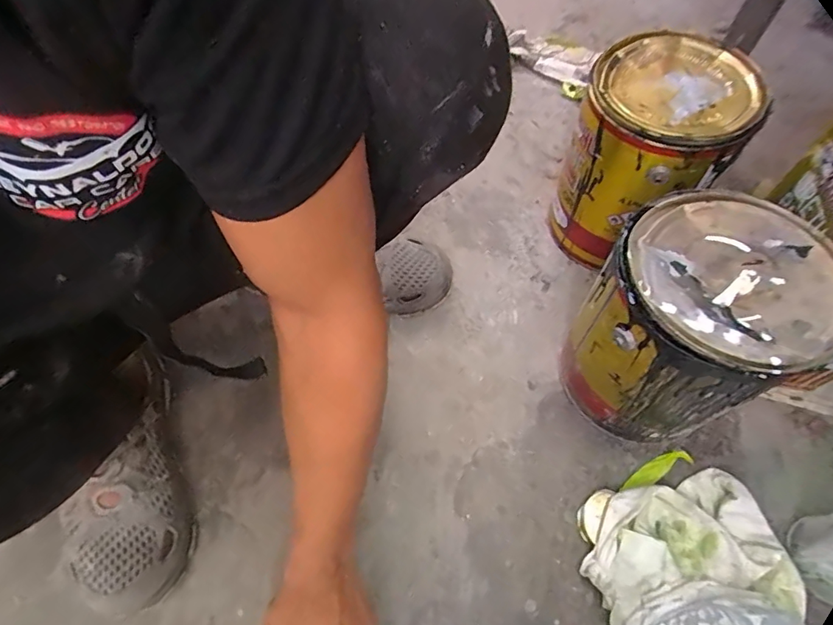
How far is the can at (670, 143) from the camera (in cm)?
51.9
